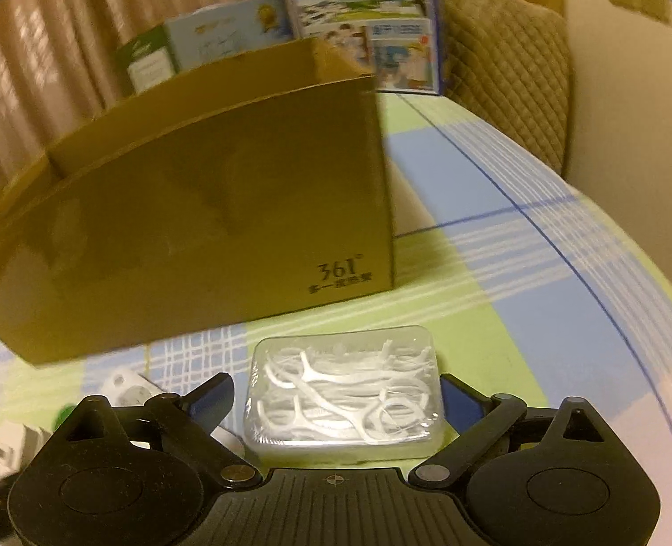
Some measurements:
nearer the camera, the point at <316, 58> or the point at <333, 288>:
point at <333, 288>
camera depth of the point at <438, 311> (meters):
0.186
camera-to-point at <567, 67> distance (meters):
0.507
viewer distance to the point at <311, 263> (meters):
0.174
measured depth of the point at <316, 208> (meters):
0.149
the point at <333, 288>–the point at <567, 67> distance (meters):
0.783
